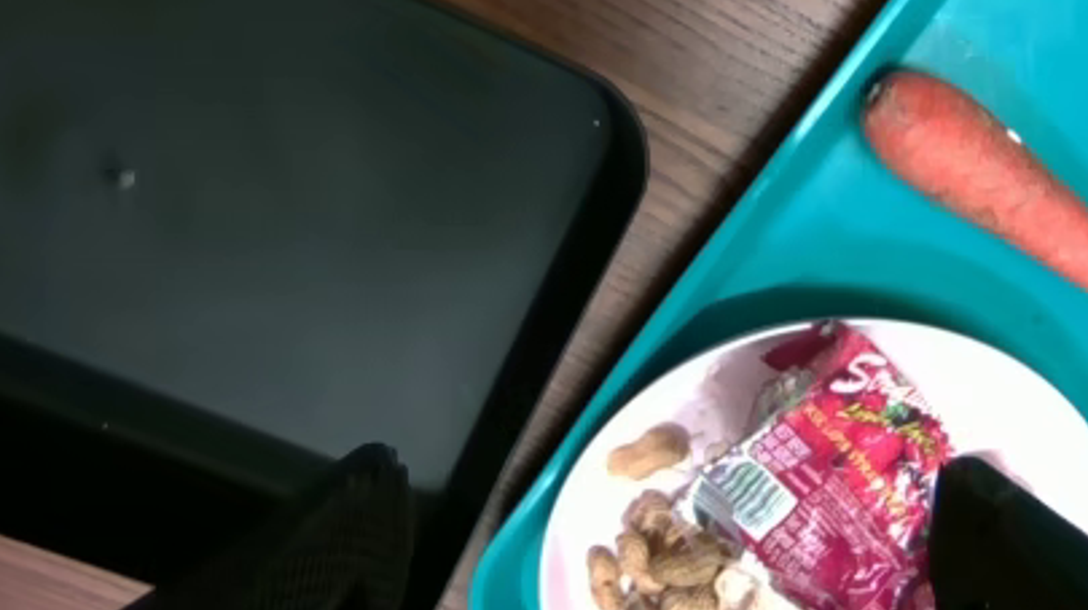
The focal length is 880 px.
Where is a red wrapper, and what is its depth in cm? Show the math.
Location: (818, 493)
Edges: (782, 592), (936, 420)
Size in pixels = √((936 − 782)² + (592 − 420)²) = 231 px
True size ≈ 7.1 cm
Distance = focal length × true size ÷ size in pixels = 880 × 7.1 ÷ 231 = 27.0 cm
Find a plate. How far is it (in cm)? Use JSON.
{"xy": [1008, 417], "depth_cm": 26.8}
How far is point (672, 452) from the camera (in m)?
0.276
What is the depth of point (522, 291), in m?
0.266
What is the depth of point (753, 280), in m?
0.267
